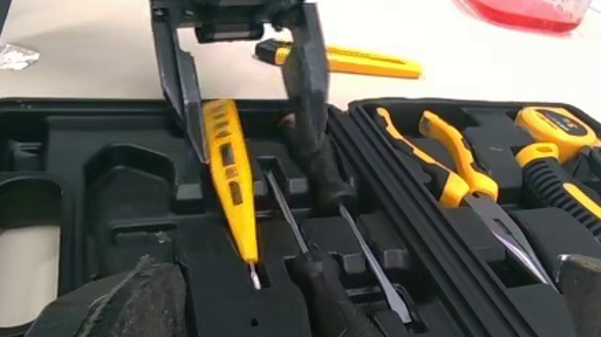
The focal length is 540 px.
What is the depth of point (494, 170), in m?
0.307
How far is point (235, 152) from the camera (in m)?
0.256
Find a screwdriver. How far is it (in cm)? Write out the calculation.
Position in the image: (229, 159)
Endpoints: (218, 198), (253, 191)
Size in the image = sqrt((253 - 218)^2 + (198 - 191)^2) = 36 px
True size: about 1.6 cm
Depth = focal length * true size / size in the image = 540 * 1.6 / 36 = 24.0 cm
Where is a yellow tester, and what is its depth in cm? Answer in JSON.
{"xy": [555, 125], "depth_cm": 35.6}
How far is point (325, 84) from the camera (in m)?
0.272
